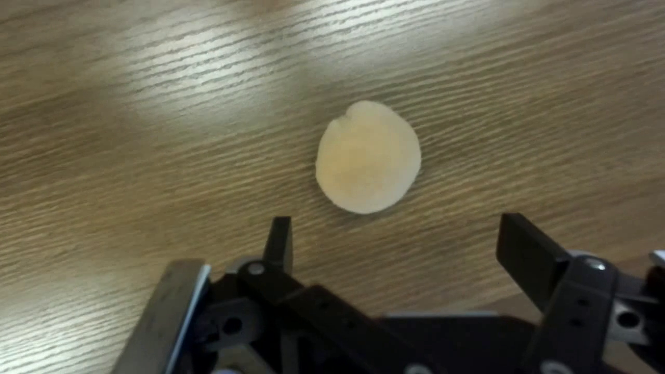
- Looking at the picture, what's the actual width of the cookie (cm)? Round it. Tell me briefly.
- From the image, the width of the cookie is estimated at 5 cm.
